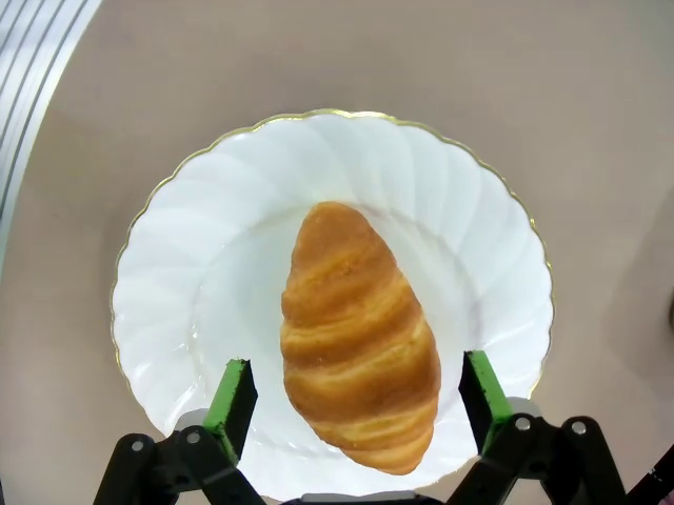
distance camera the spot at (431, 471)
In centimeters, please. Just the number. 20.1
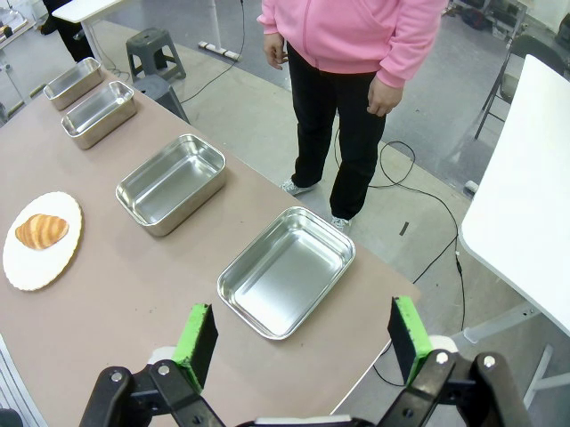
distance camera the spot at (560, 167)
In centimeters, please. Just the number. 62.3
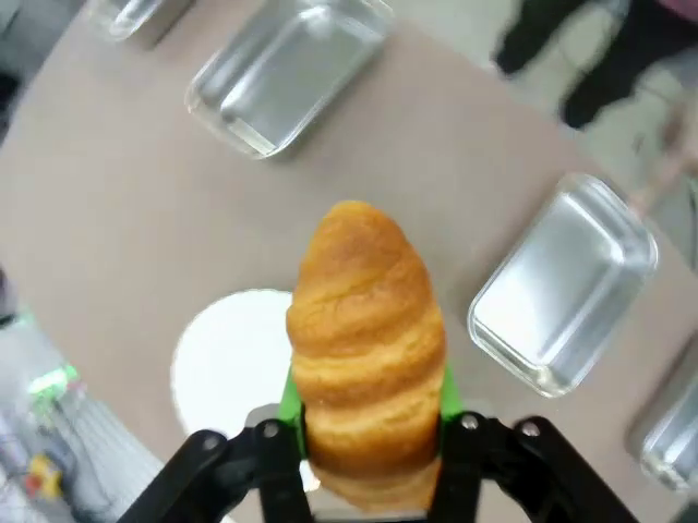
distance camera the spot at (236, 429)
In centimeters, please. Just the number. 40.1
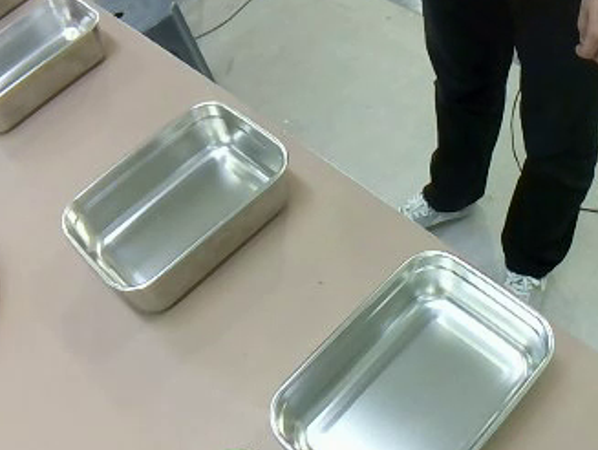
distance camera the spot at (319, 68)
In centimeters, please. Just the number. 206.2
